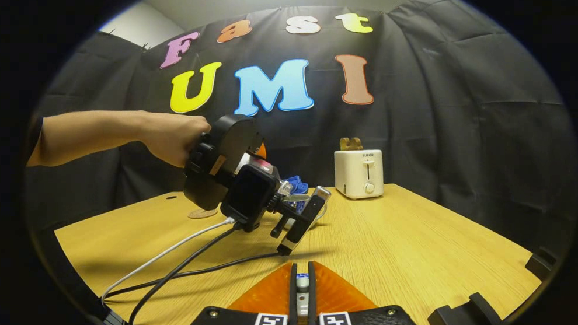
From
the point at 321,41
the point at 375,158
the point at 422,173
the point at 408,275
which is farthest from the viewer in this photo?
the point at 321,41

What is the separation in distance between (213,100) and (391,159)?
2.780 ft

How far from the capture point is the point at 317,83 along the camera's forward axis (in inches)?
29.06

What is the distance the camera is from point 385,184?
70.3cm

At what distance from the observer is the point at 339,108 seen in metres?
0.738

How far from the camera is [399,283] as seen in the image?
0.140 metres

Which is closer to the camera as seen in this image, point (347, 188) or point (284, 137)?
point (347, 188)

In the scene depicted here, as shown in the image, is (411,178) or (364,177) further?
(411,178)

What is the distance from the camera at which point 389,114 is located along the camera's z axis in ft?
2.381

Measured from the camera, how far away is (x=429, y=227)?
0.263 metres

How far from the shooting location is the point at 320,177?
0.750 metres

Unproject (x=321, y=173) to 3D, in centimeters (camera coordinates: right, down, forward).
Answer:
(13.1, 4.7, 74.9)

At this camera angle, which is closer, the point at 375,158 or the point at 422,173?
the point at 375,158

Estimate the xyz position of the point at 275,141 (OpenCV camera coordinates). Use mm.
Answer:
(-56, -98, 756)

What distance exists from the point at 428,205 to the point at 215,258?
0.516m

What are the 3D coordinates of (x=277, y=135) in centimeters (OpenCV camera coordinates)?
(-4.7, -12.5, 75.4)

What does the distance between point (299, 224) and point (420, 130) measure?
2.430 feet

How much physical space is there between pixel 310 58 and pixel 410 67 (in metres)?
0.487

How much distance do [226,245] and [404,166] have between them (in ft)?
2.456

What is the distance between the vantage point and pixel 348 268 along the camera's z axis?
0.194 meters

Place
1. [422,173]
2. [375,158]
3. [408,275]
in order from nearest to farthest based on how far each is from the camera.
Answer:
[408,275] → [375,158] → [422,173]

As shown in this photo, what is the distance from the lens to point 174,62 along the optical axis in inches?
31.15

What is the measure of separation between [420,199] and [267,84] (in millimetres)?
762
